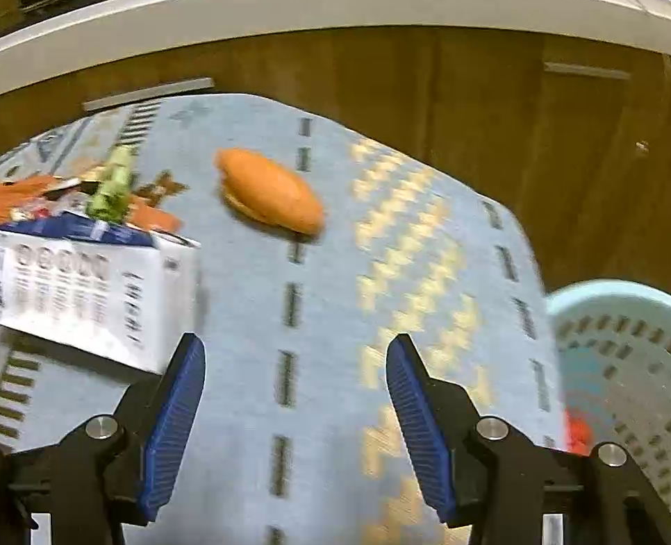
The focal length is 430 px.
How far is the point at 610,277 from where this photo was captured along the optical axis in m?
0.729

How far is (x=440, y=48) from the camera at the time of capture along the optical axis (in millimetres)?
384

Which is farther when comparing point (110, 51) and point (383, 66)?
point (383, 66)

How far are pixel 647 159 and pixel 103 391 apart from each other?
0.722 m

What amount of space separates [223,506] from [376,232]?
16.5 cm

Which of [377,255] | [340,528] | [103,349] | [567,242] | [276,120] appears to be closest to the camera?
[340,528]

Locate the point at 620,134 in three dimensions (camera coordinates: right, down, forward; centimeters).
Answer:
(40.3, -18.2, 47.8)

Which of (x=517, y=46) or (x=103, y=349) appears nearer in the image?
(x=103, y=349)

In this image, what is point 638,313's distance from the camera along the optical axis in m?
0.297

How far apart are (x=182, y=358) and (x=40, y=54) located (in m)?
0.405

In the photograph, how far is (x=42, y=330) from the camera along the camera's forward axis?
179 mm

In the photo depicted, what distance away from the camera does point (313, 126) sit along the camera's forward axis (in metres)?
0.315

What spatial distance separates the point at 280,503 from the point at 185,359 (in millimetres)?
88

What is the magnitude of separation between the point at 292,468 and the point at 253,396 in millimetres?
39

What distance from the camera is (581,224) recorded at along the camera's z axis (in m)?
0.610

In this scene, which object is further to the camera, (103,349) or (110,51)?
(110,51)

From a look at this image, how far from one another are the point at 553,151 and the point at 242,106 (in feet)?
1.312

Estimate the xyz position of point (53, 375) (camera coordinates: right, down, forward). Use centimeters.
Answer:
(-15.1, 5.9, 19.1)

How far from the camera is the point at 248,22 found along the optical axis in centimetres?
33.3

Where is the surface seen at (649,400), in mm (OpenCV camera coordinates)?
(309, 129, 321)

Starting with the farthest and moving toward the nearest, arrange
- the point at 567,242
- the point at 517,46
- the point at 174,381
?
the point at 567,242 > the point at 517,46 > the point at 174,381

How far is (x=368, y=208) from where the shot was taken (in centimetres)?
25.7

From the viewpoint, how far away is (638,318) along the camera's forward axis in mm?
300
